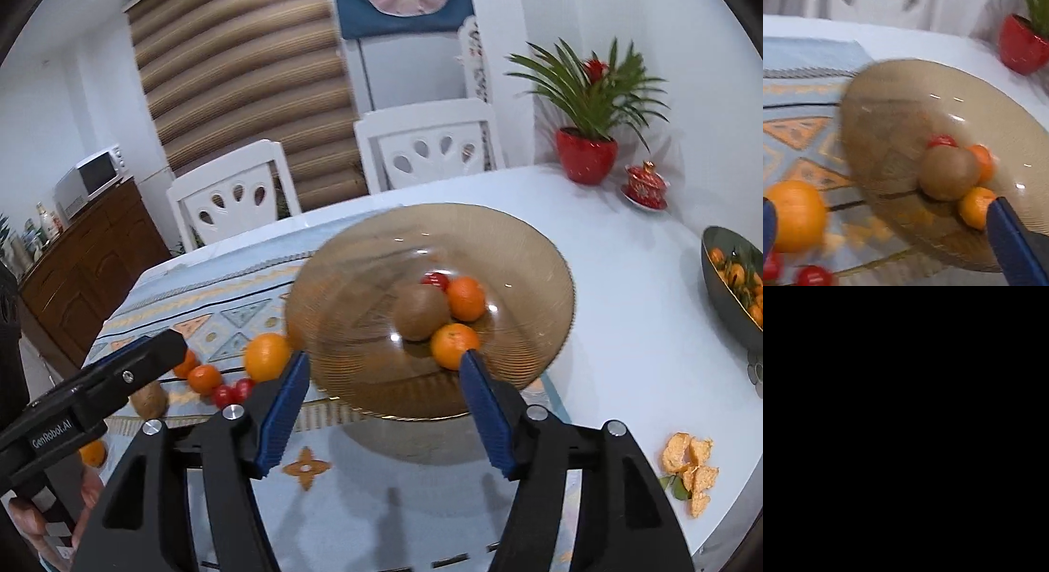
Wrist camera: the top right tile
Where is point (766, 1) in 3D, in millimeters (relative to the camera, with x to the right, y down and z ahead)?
(-503, -511, 1059)

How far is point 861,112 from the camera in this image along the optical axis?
0.345 meters

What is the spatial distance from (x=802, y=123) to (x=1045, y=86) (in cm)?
68.5

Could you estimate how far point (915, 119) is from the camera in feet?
1.356

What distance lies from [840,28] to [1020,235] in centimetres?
56.7

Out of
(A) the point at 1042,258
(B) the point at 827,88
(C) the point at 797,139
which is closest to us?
(A) the point at 1042,258

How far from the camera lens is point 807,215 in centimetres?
22.6

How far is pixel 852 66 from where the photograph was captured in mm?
487

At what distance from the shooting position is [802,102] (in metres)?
0.362

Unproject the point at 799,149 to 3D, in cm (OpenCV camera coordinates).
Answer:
(-10.4, 0.7, 31.9)

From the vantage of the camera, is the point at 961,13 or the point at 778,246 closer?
the point at 778,246

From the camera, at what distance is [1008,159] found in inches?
16.07

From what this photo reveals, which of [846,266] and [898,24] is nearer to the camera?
[846,266]

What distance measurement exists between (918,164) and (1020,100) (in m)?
0.387

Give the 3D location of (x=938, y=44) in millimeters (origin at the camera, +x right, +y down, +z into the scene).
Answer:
(74, -216, 714)

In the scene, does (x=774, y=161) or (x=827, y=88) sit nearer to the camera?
(x=774, y=161)

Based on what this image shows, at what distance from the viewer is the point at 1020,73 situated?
2.613 ft

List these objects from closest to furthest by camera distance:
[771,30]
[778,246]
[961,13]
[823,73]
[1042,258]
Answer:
[1042,258]
[778,246]
[823,73]
[771,30]
[961,13]

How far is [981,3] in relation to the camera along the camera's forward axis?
31.27 inches

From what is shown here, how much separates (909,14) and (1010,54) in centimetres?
27.0

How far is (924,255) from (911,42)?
48.1 centimetres

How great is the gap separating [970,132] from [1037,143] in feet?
0.289

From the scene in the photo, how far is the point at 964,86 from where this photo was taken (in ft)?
1.388
